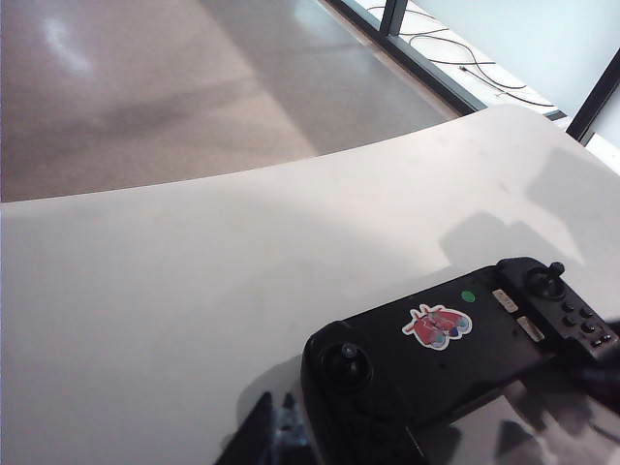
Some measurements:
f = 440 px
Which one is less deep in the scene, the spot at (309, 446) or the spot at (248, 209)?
The spot at (309, 446)
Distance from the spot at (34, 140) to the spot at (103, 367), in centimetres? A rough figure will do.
Roughly 141 centimeters
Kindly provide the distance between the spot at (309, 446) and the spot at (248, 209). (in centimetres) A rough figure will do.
Roughly 20 centimeters
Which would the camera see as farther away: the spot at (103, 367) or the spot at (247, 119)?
The spot at (247, 119)
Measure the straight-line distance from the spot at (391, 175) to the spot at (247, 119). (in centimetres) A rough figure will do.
Roughly 129 centimeters
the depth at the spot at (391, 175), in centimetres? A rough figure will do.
Roughly 45 centimeters
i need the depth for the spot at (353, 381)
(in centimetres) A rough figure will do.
Roughly 25 centimeters
